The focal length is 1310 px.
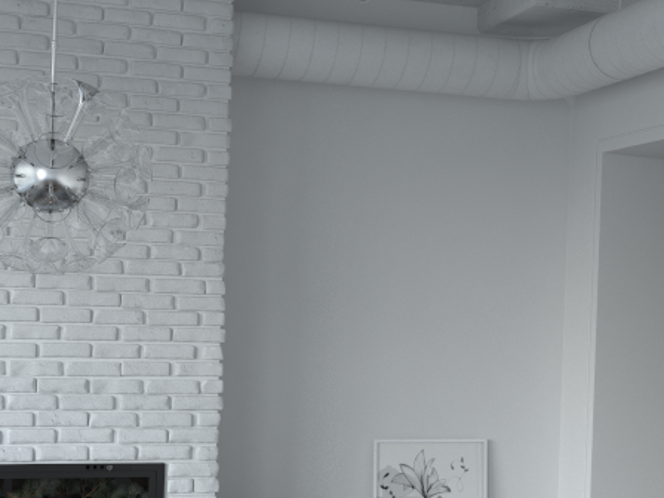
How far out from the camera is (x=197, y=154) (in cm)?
617

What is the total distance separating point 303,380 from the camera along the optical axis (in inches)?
271

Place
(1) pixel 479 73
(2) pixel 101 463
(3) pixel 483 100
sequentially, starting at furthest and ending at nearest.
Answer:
1. (3) pixel 483 100
2. (1) pixel 479 73
3. (2) pixel 101 463

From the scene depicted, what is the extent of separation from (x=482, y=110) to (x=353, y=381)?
5.35ft

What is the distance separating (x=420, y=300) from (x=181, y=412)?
1.55 m

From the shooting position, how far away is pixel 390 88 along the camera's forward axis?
6.67m

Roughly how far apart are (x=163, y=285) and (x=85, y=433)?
0.75 metres

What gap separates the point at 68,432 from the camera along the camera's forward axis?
6.01 m

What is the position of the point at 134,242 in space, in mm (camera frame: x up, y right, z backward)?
(28, -896, -6111)

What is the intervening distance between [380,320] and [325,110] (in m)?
1.14

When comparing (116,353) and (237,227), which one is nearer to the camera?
(116,353)

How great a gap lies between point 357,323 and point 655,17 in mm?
2385

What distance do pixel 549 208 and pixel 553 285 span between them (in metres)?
0.43

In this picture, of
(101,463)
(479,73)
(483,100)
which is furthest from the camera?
(483,100)

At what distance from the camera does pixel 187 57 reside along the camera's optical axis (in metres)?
6.17

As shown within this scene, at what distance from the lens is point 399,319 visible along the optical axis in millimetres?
7004

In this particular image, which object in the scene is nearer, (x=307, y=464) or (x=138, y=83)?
(x=138, y=83)

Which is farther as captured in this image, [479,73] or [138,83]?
[479,73]

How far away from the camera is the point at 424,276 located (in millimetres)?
7043

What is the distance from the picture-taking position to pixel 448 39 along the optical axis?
21.8 ft

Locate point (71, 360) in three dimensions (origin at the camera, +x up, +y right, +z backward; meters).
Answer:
(-0.51, -1.16, -6.03)

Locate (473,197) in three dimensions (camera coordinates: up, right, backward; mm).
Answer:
(278, 770, -7121)

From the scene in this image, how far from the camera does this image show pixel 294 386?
6.86m
